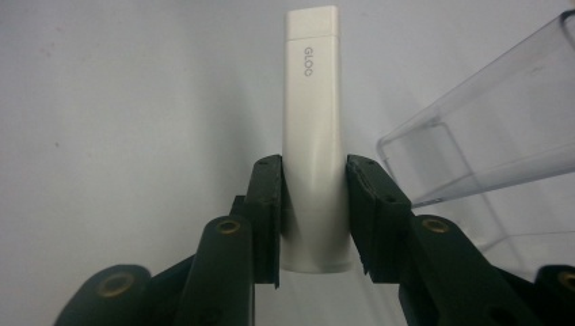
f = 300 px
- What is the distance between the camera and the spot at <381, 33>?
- I'd say 8.0 inches.
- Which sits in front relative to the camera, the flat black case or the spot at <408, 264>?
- There isn't a flat black case in this view.
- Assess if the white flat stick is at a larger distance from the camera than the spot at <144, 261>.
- No
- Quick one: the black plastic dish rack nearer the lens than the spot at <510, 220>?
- No black plastic dish rack in view, so I can't say.
